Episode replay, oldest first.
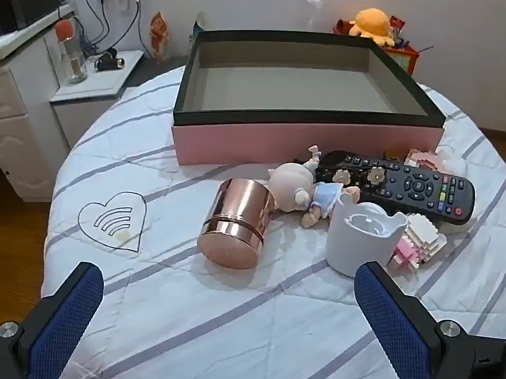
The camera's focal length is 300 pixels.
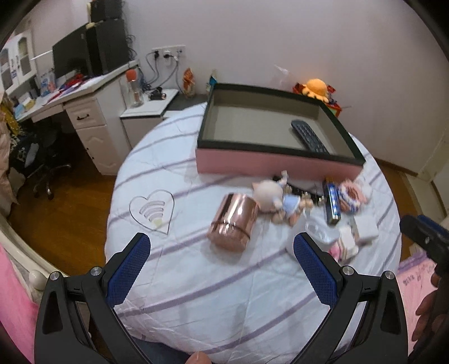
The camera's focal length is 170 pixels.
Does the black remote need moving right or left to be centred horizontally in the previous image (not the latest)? left
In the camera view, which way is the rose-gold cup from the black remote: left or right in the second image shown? left
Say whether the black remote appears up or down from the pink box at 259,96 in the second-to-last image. down
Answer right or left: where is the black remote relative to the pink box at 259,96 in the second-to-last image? right
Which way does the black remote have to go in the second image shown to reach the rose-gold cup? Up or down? down
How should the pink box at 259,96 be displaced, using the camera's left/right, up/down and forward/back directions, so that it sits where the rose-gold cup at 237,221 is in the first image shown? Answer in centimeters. 3.5 left / 13.3 down / 18.1 back
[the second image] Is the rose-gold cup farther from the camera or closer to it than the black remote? closer
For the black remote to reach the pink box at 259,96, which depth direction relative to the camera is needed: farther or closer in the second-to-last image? farther
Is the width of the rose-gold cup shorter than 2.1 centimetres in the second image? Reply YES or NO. NO
